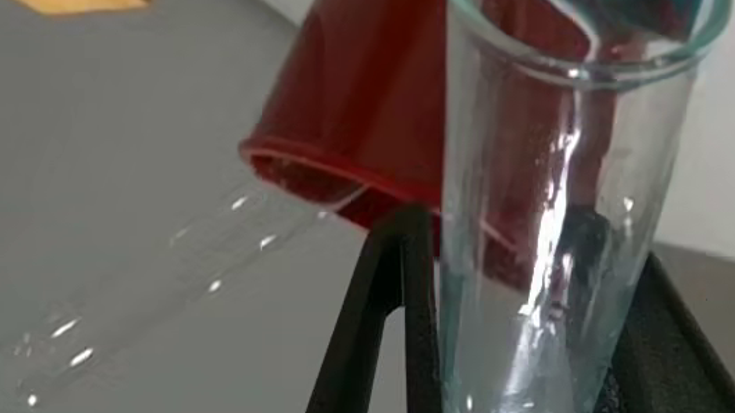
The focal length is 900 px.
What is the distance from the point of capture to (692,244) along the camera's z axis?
1.580 ft

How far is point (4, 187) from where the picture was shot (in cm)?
35.0

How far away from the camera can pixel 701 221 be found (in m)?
0.435

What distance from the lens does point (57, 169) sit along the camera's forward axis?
36.2 cm

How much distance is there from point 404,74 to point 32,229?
0.769 feet

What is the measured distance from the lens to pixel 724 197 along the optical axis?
0.384m

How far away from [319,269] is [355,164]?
0.950ft

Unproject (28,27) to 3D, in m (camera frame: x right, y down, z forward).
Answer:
(-0.125, -0.066, 0.345)

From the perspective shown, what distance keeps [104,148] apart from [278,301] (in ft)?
0.382

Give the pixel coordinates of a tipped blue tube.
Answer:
[572, 171]

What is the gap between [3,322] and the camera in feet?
1.175

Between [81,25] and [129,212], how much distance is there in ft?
0.255

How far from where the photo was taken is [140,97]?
37.9 centimetres

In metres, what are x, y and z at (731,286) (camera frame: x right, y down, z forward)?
(0.314, 0.068, 0.747)

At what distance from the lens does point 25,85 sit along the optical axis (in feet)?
1.141
